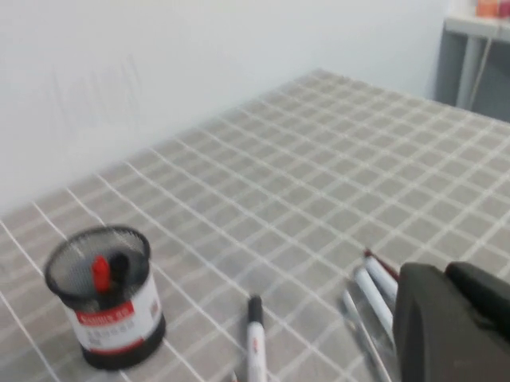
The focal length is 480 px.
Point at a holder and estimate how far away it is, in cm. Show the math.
Position in the image: (103, 305)
Edge pixels: (65, 306), (156, 287)
Apparent size = √((156 − 65)² + (306 − 287)²) = 93 px
Actual size ≈ 7.6 cm
Distance from the camera = focal length × actual size ÷ apparent size = 480 × 7.6 ÷ 93 = 39.2 cm
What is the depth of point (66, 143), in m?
0.683
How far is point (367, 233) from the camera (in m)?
0.548
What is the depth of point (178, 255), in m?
0.541
